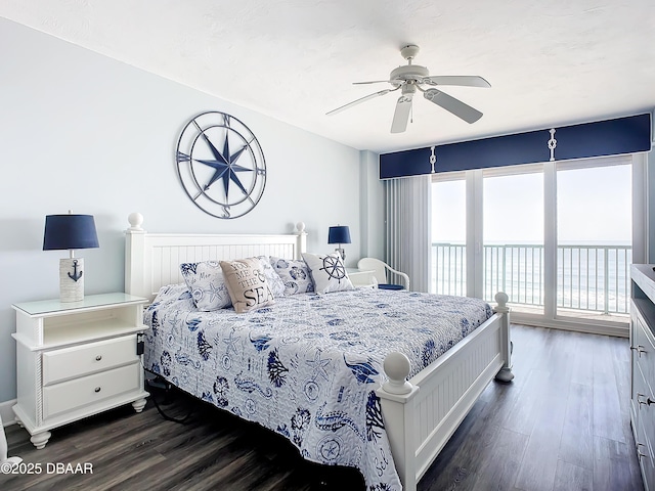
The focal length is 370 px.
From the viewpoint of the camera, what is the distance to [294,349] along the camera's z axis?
1746mm

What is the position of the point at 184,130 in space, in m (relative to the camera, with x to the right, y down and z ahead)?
(-1.22, -0.99, 3.15)

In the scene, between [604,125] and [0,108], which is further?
[604,125]

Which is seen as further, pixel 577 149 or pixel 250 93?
pixel 577 149

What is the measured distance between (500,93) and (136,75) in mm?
3105

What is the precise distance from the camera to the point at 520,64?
279 centimetres

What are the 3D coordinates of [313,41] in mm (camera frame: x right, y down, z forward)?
(-92, -1365, 2457)

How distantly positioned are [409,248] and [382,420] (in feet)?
14.3

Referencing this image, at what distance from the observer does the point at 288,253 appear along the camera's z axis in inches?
160

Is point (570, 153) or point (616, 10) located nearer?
point (616, 10)

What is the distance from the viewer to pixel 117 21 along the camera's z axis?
2.24 m

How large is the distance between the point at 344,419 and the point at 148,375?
204 cm

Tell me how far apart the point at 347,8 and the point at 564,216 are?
152 inches

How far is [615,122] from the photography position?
400cm

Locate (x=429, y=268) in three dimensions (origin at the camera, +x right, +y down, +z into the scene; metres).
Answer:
(1.50, 0.34, 5.42)

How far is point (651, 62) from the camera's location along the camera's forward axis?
9.00 feet

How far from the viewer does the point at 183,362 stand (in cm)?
230

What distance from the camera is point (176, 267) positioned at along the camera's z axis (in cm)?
302

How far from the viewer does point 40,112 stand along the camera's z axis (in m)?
2.37

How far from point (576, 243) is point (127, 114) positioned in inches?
199

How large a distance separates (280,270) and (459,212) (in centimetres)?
315

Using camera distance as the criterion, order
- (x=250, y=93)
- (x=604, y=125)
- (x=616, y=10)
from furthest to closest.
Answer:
(x=604, y=125) → (x=250, y=93) → (x=616, y=10)

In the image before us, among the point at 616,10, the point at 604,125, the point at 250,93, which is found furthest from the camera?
the point at 604,125
